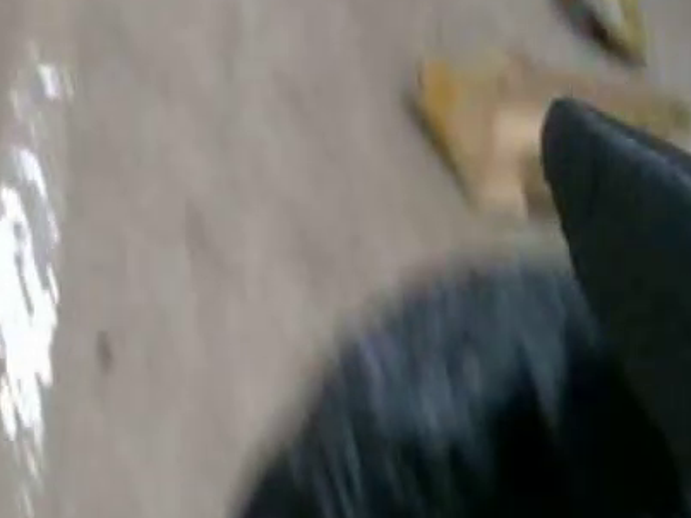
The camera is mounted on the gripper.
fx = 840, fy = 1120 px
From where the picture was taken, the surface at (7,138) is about 53.1 centimetres away.
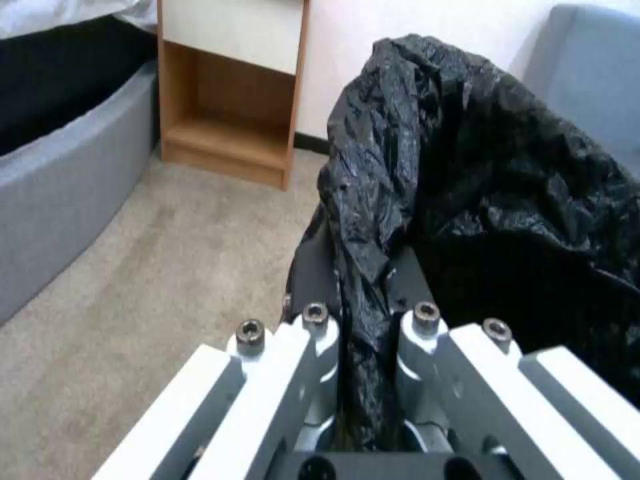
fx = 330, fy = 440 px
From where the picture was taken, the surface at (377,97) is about 13.2 centimetres away.
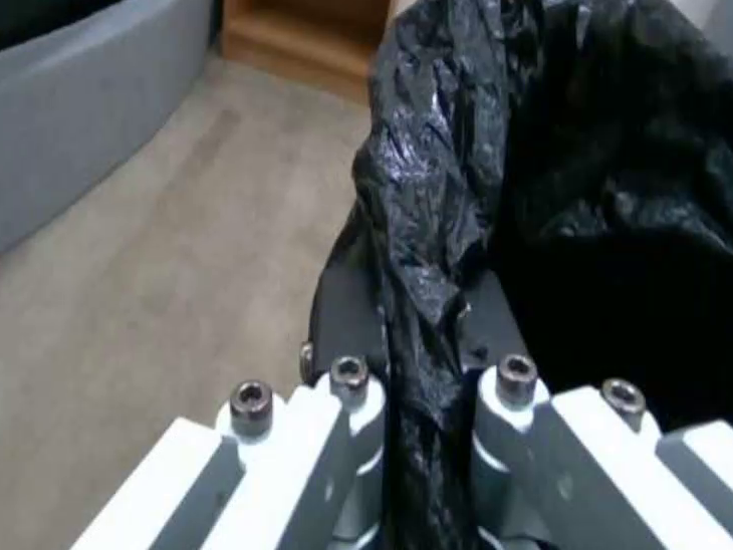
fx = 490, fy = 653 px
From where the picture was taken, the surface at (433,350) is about 9.9 centimetres away.
